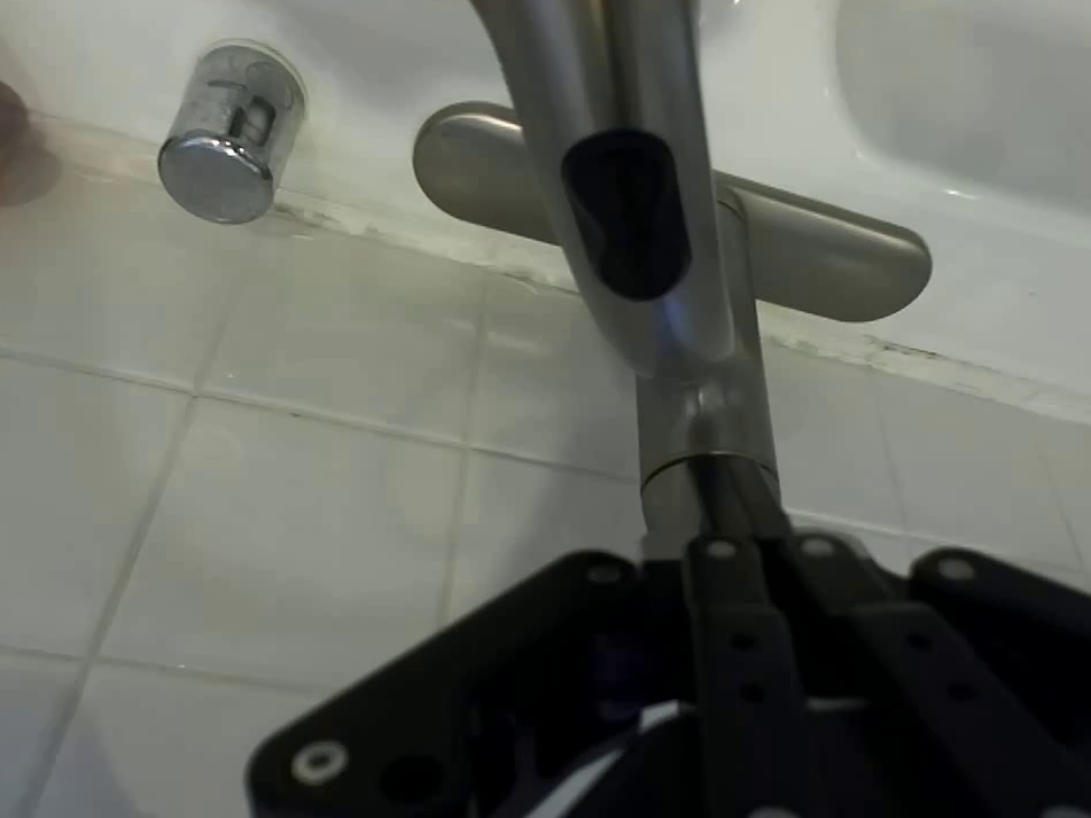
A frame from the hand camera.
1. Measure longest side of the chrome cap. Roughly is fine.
75mm
